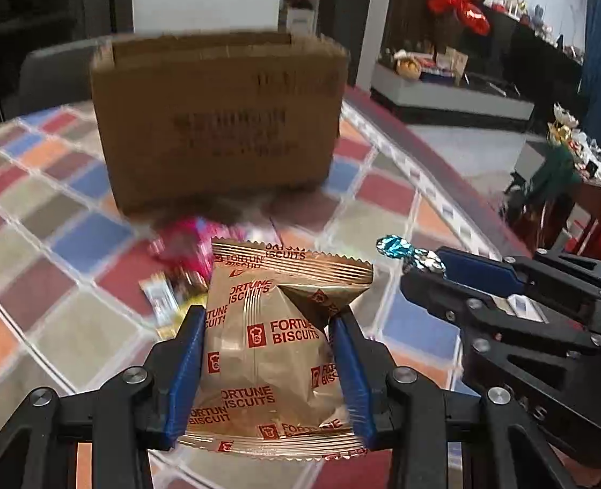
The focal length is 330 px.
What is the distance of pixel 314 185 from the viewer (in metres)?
0.370

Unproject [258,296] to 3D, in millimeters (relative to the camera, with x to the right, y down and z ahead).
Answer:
(-14, 17, 108)

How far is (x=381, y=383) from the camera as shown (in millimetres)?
76

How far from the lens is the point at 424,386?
0.071 m

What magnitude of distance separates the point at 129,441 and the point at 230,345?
5.1cm

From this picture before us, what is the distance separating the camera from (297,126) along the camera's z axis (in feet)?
0.981

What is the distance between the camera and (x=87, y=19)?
96.2 cm

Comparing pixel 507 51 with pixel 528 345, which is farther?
pixel 507 51

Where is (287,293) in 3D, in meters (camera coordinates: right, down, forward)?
(-0.004, 0.016, 0.109)

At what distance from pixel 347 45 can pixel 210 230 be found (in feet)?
9.989

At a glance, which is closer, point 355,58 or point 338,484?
point 338,484

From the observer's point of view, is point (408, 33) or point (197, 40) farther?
point (408, 33)

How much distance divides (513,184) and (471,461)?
218.9cm

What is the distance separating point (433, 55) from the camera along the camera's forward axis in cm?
214.6

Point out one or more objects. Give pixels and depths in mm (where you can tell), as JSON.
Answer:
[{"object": "checked cloth", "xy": [4, 250], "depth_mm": 237}, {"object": "foil candy", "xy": [406, 254]}, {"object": "tan biscuit pack", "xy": [272, 347], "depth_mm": 97}]

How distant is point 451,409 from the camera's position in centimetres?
6.9

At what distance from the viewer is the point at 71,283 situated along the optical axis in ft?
0.763

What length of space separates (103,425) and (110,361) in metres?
0.179
